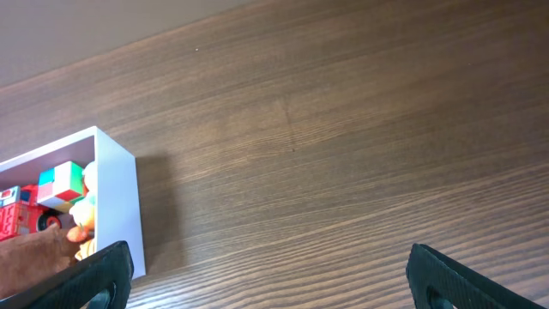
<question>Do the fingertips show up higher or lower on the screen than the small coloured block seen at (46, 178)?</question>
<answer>The fingertips are lower in the picture.</answer>
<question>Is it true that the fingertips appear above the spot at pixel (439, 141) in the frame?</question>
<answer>No.</answer>
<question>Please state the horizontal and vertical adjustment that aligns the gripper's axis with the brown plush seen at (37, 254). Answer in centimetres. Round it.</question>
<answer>The sideways and vertical offset from the gripper's axis to the brown plush seen at (37, 254) is 28 centimetres to the left and 17 centimetres down.</answer>
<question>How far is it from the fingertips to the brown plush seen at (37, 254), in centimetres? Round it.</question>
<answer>Around 37 centimetres to the brown plush seen at (37, 254).</answer>
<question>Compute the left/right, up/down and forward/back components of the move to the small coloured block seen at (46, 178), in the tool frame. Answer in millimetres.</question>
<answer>In the gripper frame, the offset from the fingertips to the small coloured block seen at (46, 178) is 327 millimetres to the left, 127 millimetres down and 272 millimetres forward.</answer>
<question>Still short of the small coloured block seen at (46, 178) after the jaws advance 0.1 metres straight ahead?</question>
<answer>Yes</answer>
